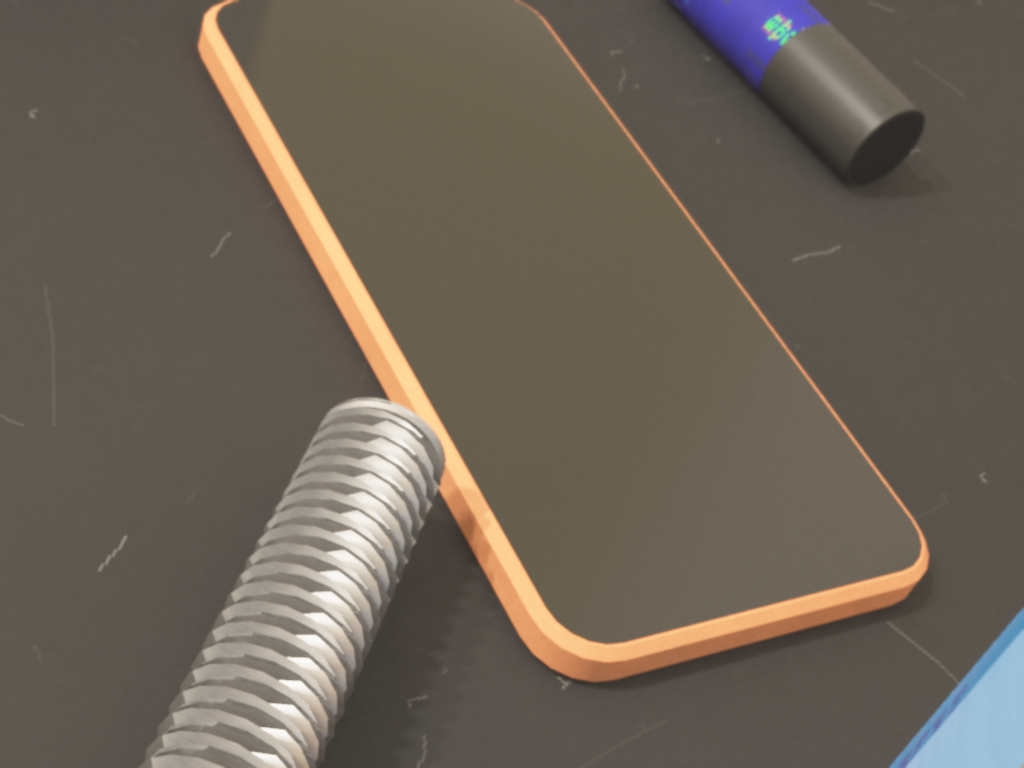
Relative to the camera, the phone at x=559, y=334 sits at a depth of 29.2 cm.
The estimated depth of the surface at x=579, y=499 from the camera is 26.6 cm.
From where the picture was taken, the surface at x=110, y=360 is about 26.7 cm away.
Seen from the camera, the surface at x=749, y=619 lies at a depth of 26.0 cm.
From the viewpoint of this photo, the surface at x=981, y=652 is 28.1 cm away.
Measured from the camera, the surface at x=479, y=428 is 27.0 cm away.
